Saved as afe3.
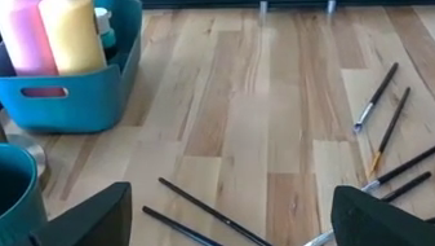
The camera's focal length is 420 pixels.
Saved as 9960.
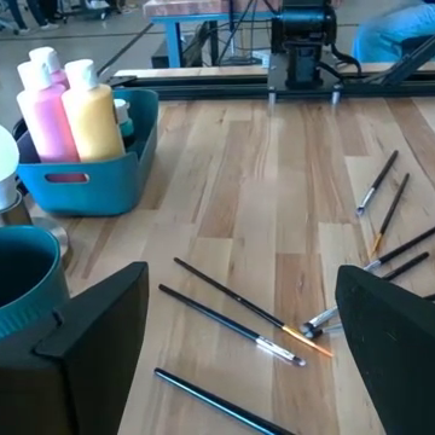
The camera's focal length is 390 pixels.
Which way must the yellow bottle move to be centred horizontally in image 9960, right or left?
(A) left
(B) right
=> B
